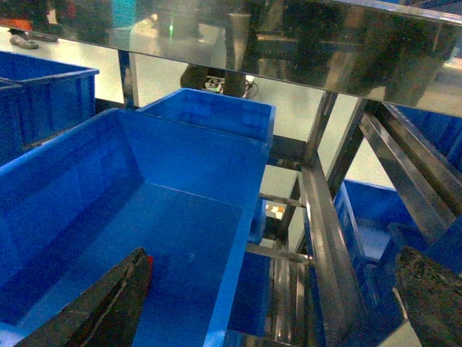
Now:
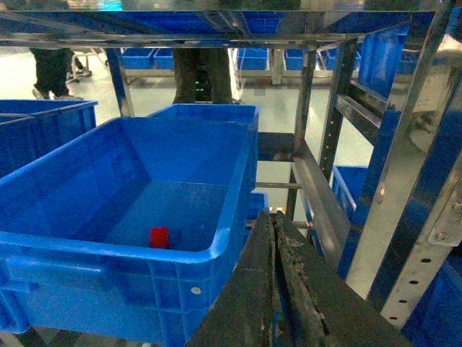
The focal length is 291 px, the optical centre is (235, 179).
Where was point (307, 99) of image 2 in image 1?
[328, 108]
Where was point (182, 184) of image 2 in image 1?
[178, 192]
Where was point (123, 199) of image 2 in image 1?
[109, 204]
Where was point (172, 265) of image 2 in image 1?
out of view
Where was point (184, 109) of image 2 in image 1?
[193, 96]
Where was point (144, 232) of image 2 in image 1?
[126, 252]
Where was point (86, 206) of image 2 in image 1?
[64, 212]
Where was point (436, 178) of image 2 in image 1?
out of view
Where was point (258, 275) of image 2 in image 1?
on the gripper
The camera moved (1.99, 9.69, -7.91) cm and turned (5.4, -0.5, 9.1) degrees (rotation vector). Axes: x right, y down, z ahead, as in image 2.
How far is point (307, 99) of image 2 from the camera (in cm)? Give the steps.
In image 1: (328, 108)
Lens distortion: small
Corrected for the turn = (328, 108) rotated by (-5.4, 0.5, -9.1) degrees = (319, 123)
Disparity in y = 123 - 99 = 24 px
Pixels from centre = 123 - 179 = -56 px
Depth = (focal length * move down - pixels from centre * move ahead) / disparity = (291 * 9.69 - (-56) * (-7.91)) / 24 = (2819.79 - 442.96) / 24 = 2376.83 / 24 = 99.0 cm
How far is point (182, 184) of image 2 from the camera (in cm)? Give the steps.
In image 1: (178, 192)
Lens distortion: small
Corrected for the turn = (178, 192) rotated by (-5.4, 0.5, -9.1) degrees = (185, 228)
Disparity in y = 228 - 184 = 44 px
Pixels from centre = 228 - 179 = 49 px
Depth = (focal length * move down - pixels from centre * move ahead) / disparity = (291 * 9.69 - 49 * (-7.91)) / 44 = (2819.79 - (-387.59)) / 44 = 3207.38 / 44 = 72.9 cm
